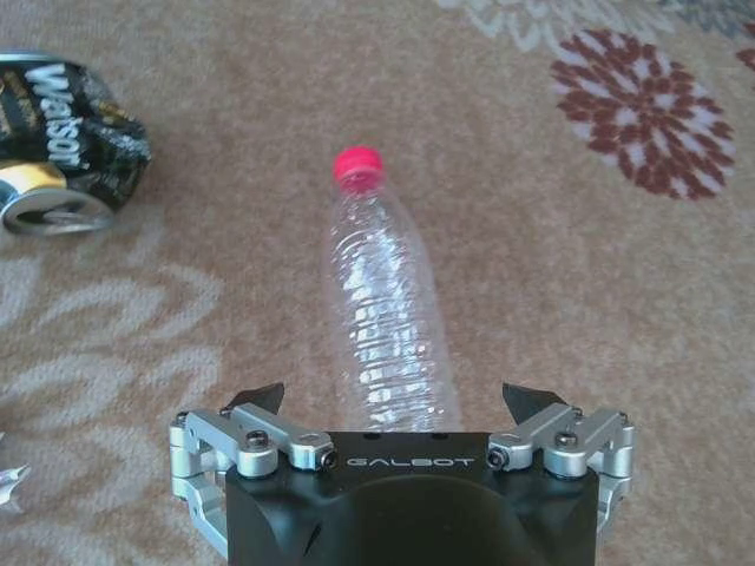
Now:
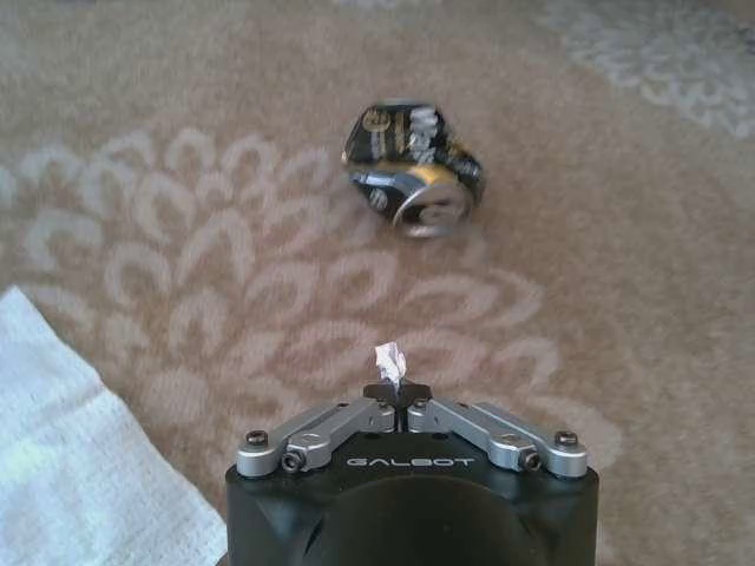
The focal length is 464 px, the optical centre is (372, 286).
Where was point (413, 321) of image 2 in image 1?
[46, 348]
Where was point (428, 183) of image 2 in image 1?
[23, 190]
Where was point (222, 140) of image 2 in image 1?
out of view
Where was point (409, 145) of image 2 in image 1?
[43, 112]
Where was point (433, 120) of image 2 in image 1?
[63, 82]
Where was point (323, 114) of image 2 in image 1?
out of view
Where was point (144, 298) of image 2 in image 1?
out of view
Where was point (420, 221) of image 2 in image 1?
[51, 222]
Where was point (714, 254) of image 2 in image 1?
[442, 212]
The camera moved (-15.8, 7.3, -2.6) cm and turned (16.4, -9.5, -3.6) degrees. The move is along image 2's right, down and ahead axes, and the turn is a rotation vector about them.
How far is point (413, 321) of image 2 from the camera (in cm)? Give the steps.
Same point in image 1: (46, 348)
Lens distortion: small
Without the rotation = (46, 348) rotated by (-16.4, 9.5, 3.6) degrees = (124, 460)
Shift in x = 124 - 413 = -289 px
Pixels from centre = 124 - 372 = -248 px
Depth = (focal length * move right - pixels from centre * move ahead) / shift = (464 * (-15.8) - (-248) * (-2.6)) / (-289) = (-7331.2 - 644.8) / (-289) = -7976 / (-289) = 27.6 cm
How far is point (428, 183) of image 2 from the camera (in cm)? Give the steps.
Same point in image 1: (23, 190)
Lens distortion: small
Without the rotation = (23, 190) rotated by (-16.4, 9.5, 3.6) degrees = (139, 310)
Shift in x = 139 - 428 = -289 px
Pixels from centre = 139 - 372 = -233 px
Depth = (focal length * move right - pixels from centre * move ahead) / shift = (464 * (-15.8) - (-233) * (-2.6)) / (-289) = (-7331.2 - 605.8) / (-289) = -7937 / (-289) = 27.5 cm
